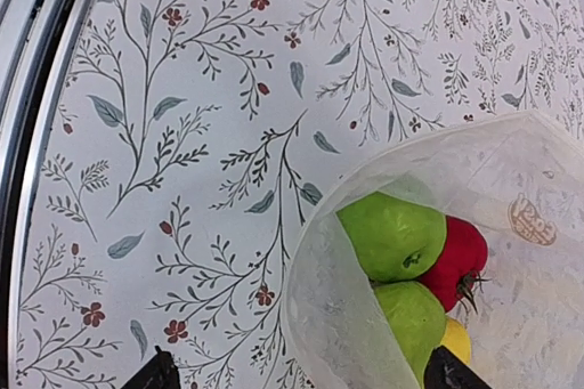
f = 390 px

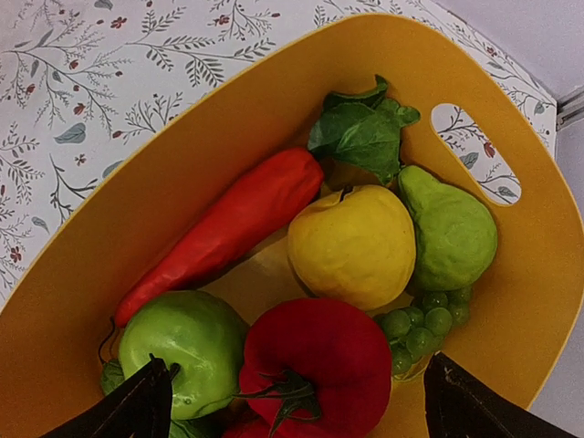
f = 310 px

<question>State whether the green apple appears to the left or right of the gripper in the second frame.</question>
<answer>left</answer>
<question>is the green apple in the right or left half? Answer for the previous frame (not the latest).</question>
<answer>right</answer>
